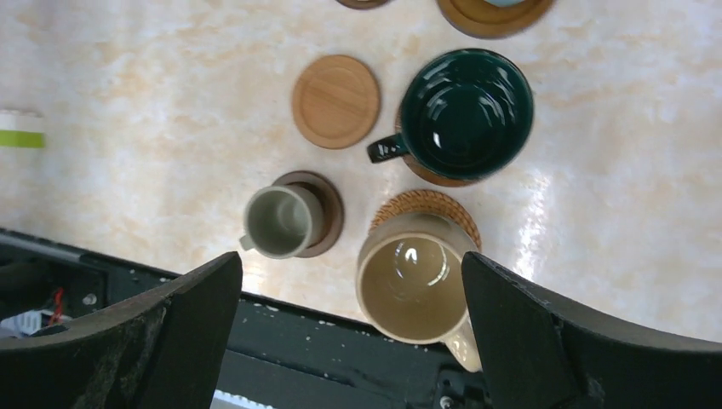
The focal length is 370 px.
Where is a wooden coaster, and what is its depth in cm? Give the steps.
Pixel: (337, 98)
Edges: (335, 55), (335, 148)
Apparent size = 148 - 55 = 93 px
Actual size ≈ 8.9 cm
Distance from the camera = focal length * actual size / apparent size = 370 * 8.9 / 93 = 35.4 cm
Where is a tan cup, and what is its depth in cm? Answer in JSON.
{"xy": [409, 285], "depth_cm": 33.3}
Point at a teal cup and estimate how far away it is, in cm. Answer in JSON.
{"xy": [467, 104], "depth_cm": 32.3}
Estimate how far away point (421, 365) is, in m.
0.37
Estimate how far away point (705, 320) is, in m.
0.31
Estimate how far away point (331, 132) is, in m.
0.36
